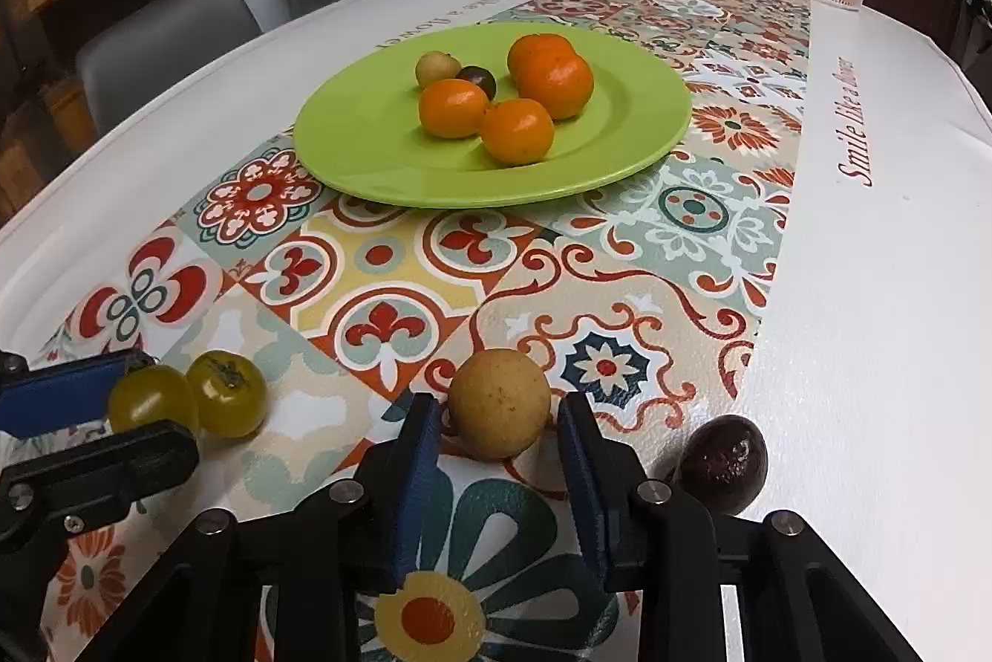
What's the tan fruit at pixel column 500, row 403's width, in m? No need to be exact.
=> 0.03 m
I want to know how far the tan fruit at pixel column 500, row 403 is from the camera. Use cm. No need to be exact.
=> 11 cm
